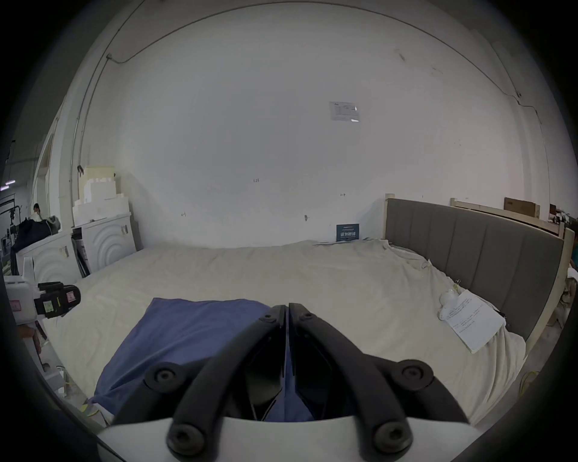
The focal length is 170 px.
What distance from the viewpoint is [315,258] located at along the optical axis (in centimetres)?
91.4

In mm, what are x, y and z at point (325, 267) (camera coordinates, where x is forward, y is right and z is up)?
(793, 175, -170)

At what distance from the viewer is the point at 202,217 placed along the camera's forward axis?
1.243 metres

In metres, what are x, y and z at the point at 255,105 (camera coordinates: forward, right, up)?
(1.035, -0.249, 0.940)

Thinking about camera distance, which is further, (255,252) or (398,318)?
(255,252)

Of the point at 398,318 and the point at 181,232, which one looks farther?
the point at 181,232

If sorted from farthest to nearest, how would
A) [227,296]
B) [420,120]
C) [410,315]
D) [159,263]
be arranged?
[420,120] > [159,263] > [227,296] > [410,315]

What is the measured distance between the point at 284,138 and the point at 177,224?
1.112 meters

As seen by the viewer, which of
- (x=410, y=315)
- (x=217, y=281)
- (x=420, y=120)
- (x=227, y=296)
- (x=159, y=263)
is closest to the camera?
(x=410, y=315)

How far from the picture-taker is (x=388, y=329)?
0.373 meters

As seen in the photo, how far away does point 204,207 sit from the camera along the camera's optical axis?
122.4 cm

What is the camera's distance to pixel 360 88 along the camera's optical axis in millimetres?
970

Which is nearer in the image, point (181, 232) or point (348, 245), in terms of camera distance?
point (348, 245)

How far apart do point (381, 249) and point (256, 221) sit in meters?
0.872

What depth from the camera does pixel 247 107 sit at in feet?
3.403

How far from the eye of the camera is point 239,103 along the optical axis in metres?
1.029

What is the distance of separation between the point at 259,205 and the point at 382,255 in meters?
0.872

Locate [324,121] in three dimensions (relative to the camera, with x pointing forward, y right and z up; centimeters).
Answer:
(106.0, 25.9, 79.5)

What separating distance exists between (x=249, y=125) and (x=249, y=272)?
1.014m

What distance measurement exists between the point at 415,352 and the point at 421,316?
14.3 cm

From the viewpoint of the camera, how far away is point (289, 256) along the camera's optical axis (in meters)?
0.971

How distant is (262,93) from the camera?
39.65 inches

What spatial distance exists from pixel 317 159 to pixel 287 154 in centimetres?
21.3
